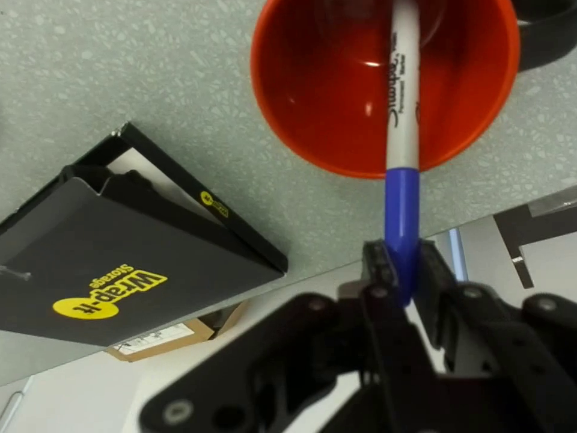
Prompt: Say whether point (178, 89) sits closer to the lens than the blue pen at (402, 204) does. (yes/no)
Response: no

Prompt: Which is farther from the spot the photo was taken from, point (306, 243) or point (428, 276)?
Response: point (306, 243)

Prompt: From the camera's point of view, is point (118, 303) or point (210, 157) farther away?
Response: point (118, 303)

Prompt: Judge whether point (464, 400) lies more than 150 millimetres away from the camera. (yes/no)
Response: no

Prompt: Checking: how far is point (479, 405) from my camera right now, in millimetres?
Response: 85 millimetres

